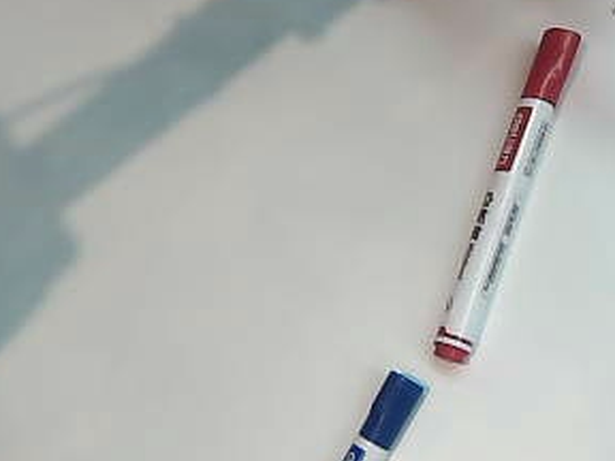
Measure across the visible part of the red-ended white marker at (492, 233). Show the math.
Actual size ≈ 14.4 cm
Opposite edges: (451, 359), (561, 29)
Size in the image = √((561 − 451)² + (359 − 29)²) = 348 px
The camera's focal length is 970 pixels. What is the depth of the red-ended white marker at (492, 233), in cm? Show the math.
Depth = focal length × actual size / size in the image = 970 × 14.4 / 348 = 40.1 cm
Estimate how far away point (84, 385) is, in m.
0.47
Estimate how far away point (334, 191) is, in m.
0.44
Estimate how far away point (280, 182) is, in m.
0.45
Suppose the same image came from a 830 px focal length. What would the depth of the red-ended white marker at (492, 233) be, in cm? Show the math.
Depth = focal length × actual size / size in the image = 830 × 14.4 / 348 = 34.3 cm
